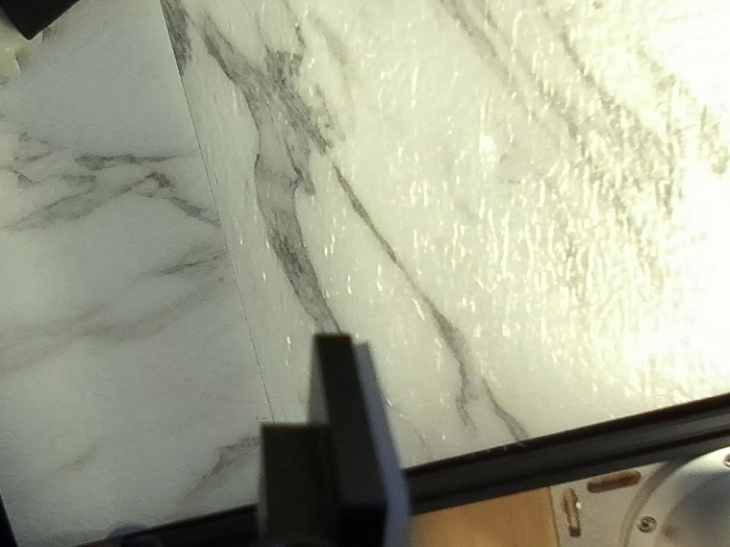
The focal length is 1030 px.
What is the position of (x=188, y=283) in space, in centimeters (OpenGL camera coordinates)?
(-9.0, -0.5, -53.5)

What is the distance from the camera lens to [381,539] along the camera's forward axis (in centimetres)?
11.3

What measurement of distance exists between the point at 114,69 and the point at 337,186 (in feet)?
0.398

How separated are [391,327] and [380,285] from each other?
2.3cm

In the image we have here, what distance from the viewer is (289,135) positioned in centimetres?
52.4

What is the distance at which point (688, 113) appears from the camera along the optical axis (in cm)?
54.3

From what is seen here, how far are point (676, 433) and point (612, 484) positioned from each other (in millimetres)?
44

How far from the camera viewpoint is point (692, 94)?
1.774 feet

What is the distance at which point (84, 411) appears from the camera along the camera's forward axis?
1.787 ft

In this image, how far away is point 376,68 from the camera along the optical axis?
1.711 feet

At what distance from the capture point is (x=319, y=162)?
1.735ft

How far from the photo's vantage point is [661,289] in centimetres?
56.2

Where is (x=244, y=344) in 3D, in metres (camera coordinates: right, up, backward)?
(-0.063, -0.037, -0.546)

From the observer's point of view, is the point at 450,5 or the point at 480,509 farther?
the point at 480,509

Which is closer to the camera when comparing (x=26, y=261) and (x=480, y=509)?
(x=26, y=261)

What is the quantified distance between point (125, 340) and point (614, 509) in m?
0.287

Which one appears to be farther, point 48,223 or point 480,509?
point 480,509

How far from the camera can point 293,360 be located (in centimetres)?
55.1

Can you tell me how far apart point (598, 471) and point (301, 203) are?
0.214 m

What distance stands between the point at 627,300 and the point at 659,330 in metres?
0.024

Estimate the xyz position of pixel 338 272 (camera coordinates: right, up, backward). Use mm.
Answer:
(-14, 0, -543)
